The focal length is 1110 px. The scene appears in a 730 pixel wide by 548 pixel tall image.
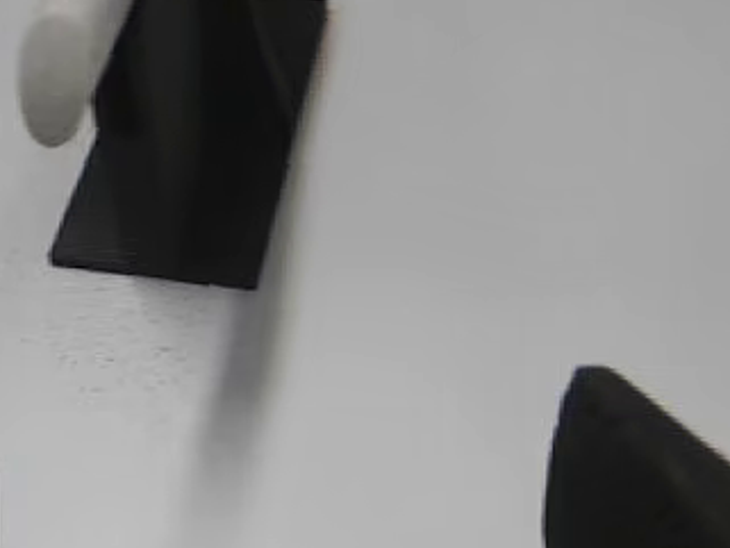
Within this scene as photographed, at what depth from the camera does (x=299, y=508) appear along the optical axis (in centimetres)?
35.3

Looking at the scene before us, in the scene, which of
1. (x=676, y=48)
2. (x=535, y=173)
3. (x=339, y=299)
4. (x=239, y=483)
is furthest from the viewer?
(x=676, y=48)

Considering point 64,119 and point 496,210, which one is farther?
point 496,210

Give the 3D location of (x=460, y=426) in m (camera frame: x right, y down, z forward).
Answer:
(0.031, 0.050, 0.371)

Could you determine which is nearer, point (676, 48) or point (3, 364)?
point (3, 364)

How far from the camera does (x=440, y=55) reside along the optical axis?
1.548 ft

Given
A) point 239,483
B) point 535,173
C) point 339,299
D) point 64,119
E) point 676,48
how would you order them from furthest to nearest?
point 676,48 > point 535,173 > point 339,299 > point 239,483 > point 64,119

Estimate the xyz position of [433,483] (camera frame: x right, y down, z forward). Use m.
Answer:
(0.021, 0.066, 0.359)

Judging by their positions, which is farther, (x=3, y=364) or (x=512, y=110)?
(x=512, y=110)

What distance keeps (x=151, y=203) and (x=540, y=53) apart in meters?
0.192

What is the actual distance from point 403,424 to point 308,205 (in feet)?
0.320

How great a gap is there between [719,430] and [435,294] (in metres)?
0.103

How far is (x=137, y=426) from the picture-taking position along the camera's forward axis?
0.367m

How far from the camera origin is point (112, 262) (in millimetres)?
400

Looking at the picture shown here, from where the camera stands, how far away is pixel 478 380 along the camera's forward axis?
1.251 ft

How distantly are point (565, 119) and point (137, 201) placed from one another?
18.1 cm

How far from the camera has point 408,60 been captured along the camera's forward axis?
471mm

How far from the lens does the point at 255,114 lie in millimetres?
435

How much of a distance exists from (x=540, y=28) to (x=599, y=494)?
1.309 feet

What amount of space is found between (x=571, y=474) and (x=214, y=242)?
30.1 cm

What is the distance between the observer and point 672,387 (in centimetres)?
38.2

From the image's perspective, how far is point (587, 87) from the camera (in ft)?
1.517

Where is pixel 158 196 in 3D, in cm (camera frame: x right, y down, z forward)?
(-6.9, -2.6, 36.6)
